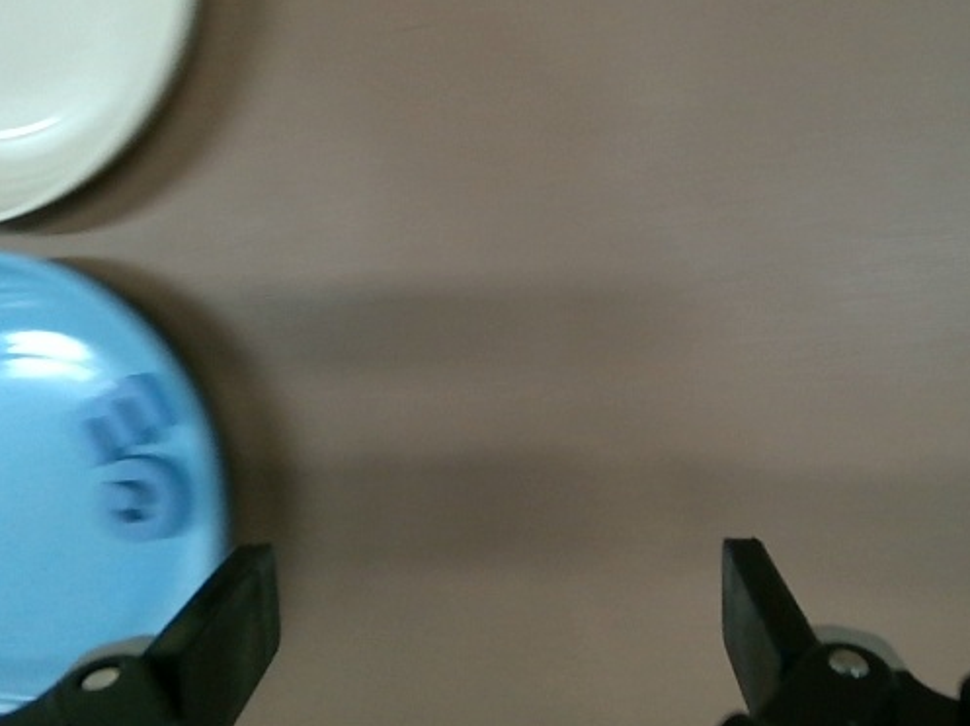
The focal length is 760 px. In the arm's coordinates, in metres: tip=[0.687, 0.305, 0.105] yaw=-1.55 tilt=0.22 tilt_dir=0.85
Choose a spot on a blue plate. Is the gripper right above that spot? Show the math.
Blue plate: pixel (75, 498)
Where the gripper would land: (566, 453)
Error right in the picture ≈ -0.189 m
Error up in the picture ≈ -0.019 m
Picture right, in the arm's axes = (cos(yaw), sin(yaw)) = (cos(-1.55), sin(-1.55)) = (0.021, -1.000)
Picture up, in the arm's axes = (-sin(yaw), cos(yaw)) = (1.000, 0.021)
Move = error right × picture right + error up × picture up = -0.189 × (0.021, -1.000) + (-0.019) × (1.000, 0.021) = (-0.023, 0.189) m
New position = tip + move = (0.687, 0.305) + (-0.023, 0.189) = (0.664, 0.494) m
Length of the move = √((-0.023)² + 0.189²) = 0.190 m
Lined up (within 0.02 m)? 0.190 ≥ 0.02, so no
